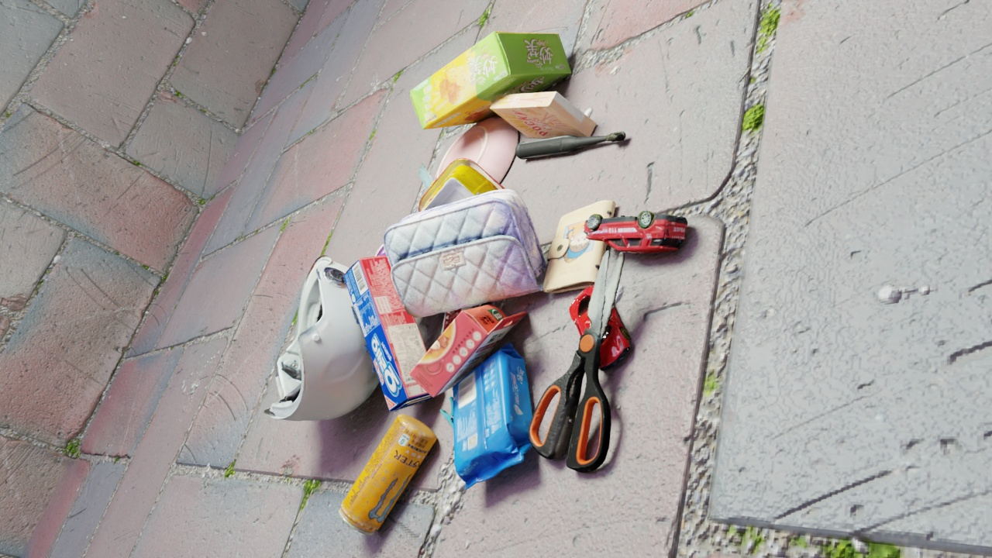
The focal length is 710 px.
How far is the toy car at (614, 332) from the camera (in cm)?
76.4
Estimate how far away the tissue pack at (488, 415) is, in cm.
80.2
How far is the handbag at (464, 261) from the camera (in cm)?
90.1
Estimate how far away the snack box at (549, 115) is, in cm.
102.4
